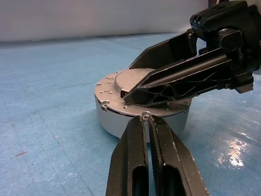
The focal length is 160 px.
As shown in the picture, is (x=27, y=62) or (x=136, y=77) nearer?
(x=136, y=77)

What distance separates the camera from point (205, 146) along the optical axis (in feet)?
0.459

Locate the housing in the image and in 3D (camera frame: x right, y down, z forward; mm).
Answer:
[122,123], at (-6, 18, 115)

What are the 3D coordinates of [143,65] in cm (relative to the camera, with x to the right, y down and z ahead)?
(1.3, -3.3, 16.3)

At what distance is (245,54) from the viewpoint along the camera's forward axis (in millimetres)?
104

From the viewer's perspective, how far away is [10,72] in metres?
0.246

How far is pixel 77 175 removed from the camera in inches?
4.34

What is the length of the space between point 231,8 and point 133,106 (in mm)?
91

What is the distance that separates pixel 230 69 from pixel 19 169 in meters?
0.156

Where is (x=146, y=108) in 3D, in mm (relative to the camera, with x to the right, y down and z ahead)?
(11, 7, 113)

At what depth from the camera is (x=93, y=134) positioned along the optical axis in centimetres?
14.5

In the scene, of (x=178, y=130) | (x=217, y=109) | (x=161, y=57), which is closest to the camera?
(x=178, y=130)

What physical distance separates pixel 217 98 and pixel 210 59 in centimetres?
14.0

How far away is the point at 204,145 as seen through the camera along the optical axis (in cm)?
14.1

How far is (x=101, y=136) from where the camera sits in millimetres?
144

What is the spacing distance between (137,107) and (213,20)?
0.254ft

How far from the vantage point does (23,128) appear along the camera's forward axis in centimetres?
14.6

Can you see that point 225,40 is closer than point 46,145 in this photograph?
Yes
